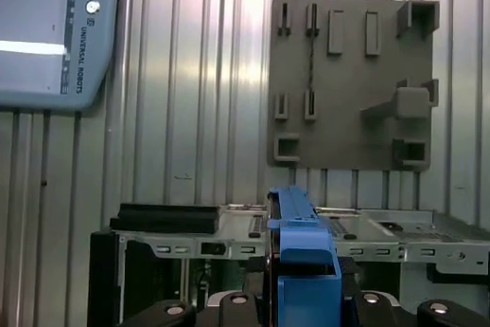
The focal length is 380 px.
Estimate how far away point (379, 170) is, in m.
0.476
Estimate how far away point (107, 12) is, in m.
0.446
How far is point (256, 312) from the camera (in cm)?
10.4
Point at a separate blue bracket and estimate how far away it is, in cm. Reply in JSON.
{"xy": [310, 296], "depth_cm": 12.3}
